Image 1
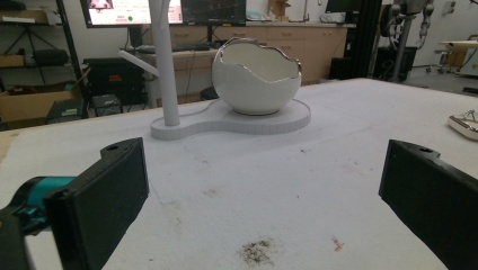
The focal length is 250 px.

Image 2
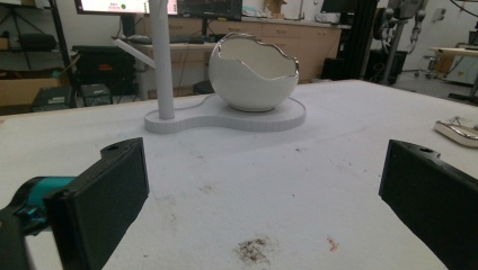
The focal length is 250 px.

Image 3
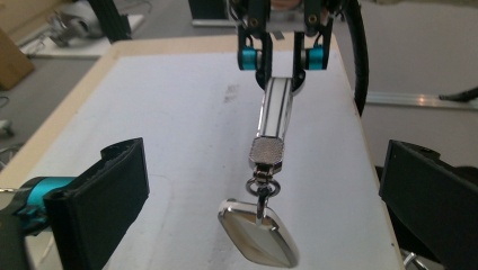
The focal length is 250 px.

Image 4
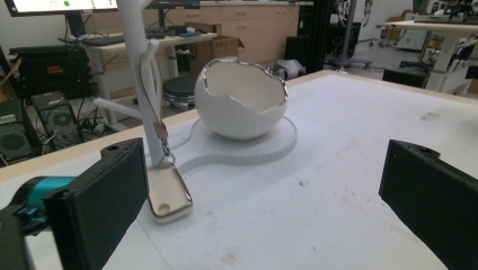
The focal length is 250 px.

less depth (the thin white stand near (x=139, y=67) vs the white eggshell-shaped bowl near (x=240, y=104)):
The thin white stand
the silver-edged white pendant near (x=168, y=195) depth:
26.9 cm
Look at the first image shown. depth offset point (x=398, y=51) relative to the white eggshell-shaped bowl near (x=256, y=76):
274.5 cm
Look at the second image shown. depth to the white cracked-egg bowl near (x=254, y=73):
31.5 cm
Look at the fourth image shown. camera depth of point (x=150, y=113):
26.9 cm
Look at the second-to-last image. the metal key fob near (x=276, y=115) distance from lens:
14.9 cm
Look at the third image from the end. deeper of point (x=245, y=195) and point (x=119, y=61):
Point (x=119, y=61)
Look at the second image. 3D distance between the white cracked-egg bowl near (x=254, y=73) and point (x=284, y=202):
17.6 cm
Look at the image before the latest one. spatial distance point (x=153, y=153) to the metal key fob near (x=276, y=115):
27.7 cm
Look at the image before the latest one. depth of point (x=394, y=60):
139.8 cm
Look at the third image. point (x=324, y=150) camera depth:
34.8 cm
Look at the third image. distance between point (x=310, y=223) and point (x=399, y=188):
21.6 cm
